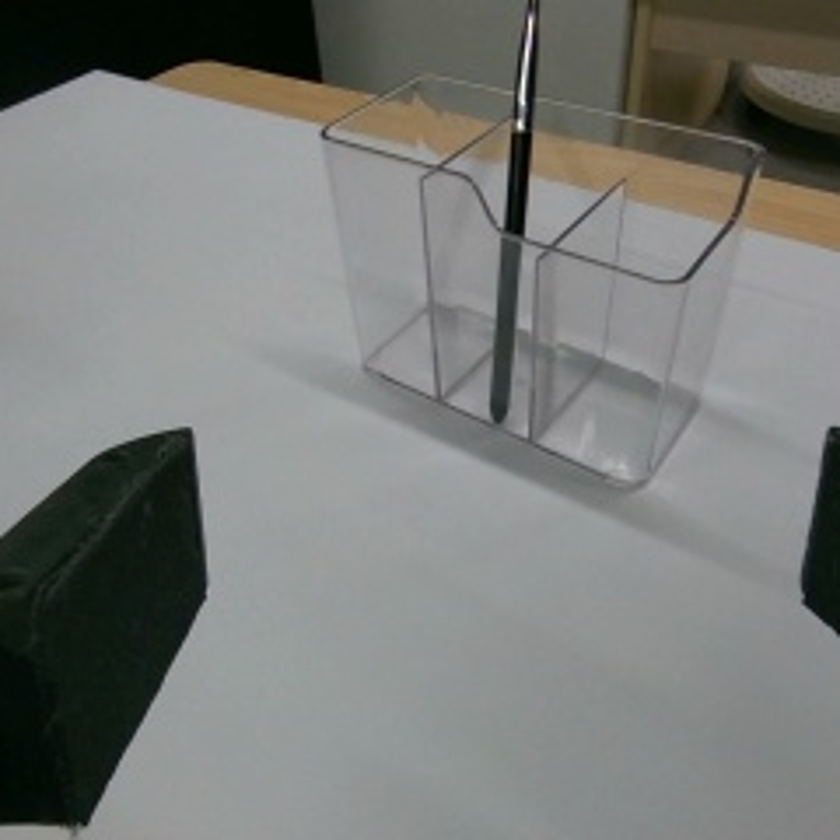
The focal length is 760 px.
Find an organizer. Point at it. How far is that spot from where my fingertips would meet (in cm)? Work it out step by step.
Where the fingertips would meet: pixel (495, 477), depth ≈ 11.2 cm
Organizer: pixel (642, 183), depth ≈ 24.9 cm
Forward = object depth - fingertip depth = 24.9 - 11.2 = 13.7 cm
Right of the fingertips ≈ 5.9 cm
Down from the fingertips ≈ -8.6 cm
Straight-line distance = √(forward² + right² + down²) = √(13.7² + 5.9² + (-8.6)²) = 17.2 cm
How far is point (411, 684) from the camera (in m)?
0.22
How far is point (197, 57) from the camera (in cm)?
152.4
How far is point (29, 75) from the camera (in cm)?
126.2
